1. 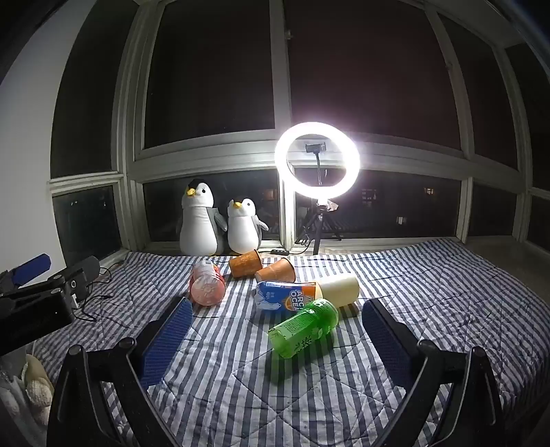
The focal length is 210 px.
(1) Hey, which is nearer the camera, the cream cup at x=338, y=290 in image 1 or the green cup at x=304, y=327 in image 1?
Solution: The green cup.
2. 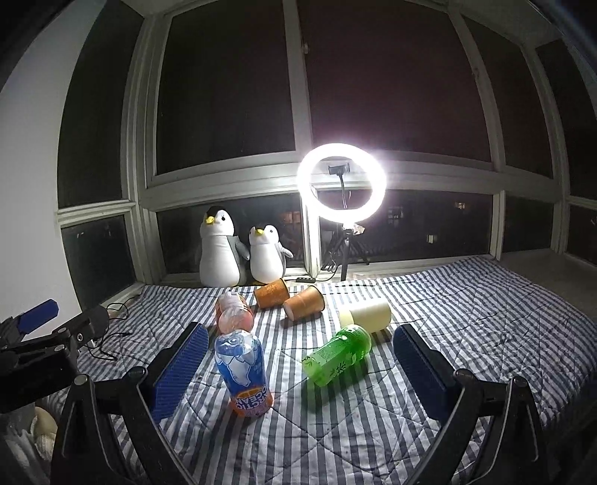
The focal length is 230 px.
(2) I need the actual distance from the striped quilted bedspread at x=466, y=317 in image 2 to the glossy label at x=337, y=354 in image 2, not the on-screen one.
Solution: 368 mm.
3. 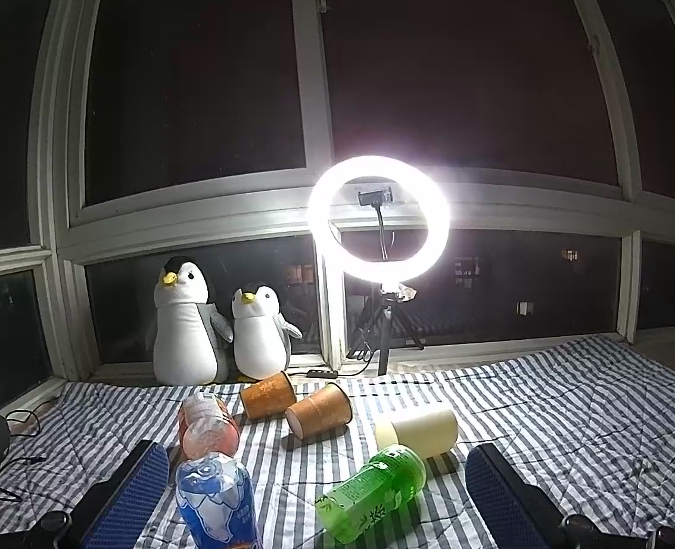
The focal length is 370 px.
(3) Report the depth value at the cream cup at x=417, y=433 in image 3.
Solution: 424 mm.
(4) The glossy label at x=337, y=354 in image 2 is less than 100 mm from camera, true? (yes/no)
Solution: No.
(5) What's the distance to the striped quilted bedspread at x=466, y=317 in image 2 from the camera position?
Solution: 449 mm.
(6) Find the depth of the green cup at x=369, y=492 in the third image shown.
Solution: 315 mm.
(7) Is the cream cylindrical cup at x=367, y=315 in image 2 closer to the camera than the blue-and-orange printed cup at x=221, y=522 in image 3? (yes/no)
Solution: No.
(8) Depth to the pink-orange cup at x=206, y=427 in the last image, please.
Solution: 437 mm.
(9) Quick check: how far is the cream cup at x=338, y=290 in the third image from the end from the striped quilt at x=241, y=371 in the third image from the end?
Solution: 249 mm.
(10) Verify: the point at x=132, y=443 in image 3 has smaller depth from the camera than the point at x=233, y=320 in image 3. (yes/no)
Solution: Yes.
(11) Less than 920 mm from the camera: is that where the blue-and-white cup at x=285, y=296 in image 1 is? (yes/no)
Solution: Yes.
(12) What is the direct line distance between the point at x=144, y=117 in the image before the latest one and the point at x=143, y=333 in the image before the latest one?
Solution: 881 mm.
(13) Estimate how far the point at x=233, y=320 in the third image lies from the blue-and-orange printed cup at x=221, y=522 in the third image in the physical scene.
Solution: 601 mm.
